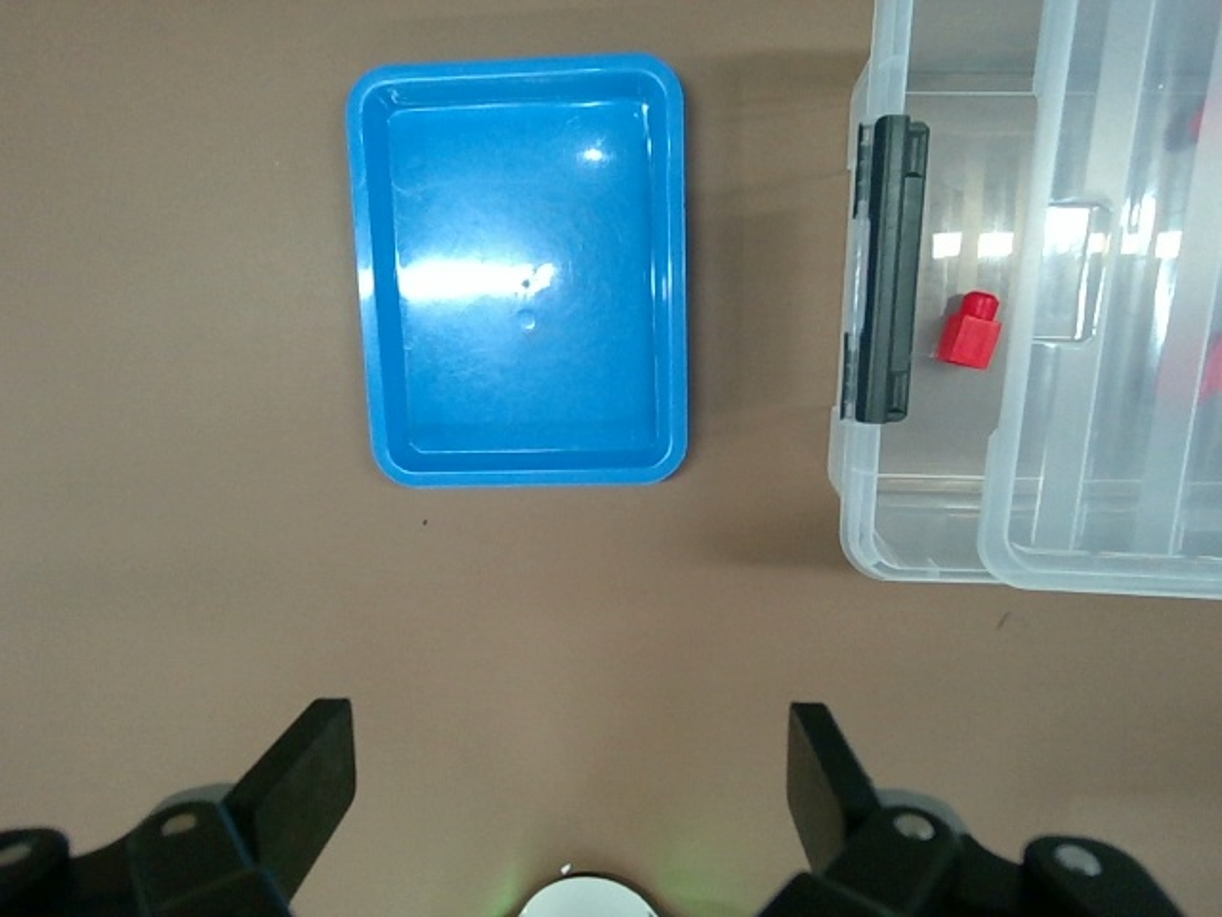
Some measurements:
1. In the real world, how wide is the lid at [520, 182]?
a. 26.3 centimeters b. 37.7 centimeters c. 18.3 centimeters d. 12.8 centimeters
a. 26.3 centimeters
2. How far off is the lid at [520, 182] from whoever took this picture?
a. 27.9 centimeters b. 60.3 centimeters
b. 60.3 centimeters
